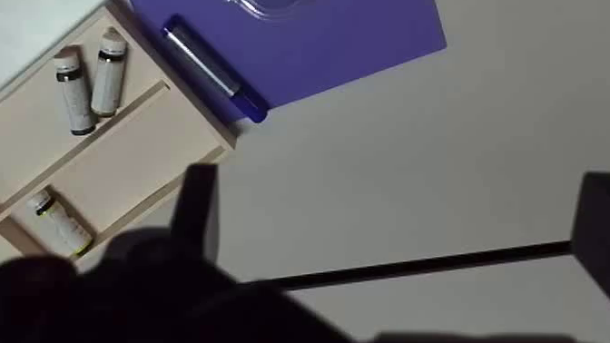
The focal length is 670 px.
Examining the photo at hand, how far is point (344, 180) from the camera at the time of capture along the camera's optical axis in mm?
686

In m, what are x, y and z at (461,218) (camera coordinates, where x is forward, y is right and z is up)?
(0.713, 0.163, -0.048)

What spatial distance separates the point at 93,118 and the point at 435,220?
0.36 meters

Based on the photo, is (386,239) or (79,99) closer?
(79,99)

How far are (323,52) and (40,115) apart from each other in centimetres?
28.2

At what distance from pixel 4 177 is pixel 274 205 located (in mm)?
277

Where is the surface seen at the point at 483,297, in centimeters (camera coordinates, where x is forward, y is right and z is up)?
(76.2, 19.7, -13.8)

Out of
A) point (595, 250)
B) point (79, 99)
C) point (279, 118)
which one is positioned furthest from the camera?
point (279, 118)

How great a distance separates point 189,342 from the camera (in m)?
0.10

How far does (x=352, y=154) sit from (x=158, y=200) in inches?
7.85

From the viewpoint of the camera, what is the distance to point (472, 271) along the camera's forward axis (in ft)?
2.45

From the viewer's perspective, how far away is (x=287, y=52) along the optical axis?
2.024 ft

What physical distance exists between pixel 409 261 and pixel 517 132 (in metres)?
0.18

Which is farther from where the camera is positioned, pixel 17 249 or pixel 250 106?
pixel 17 249

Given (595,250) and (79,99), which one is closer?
(595,250)

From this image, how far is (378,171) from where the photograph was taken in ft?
2.24

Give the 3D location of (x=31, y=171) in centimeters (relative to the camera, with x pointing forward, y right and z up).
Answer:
(66.5, -27.7, 0.0)

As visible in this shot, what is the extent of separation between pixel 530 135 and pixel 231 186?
30.4 cm

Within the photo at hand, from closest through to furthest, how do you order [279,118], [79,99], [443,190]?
[79,99], [279,118], [443,190]

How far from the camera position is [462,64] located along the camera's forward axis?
0.63m

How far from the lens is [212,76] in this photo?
1.993 ft

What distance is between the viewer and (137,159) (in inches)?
26.05

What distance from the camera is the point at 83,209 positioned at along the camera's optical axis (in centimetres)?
68.7
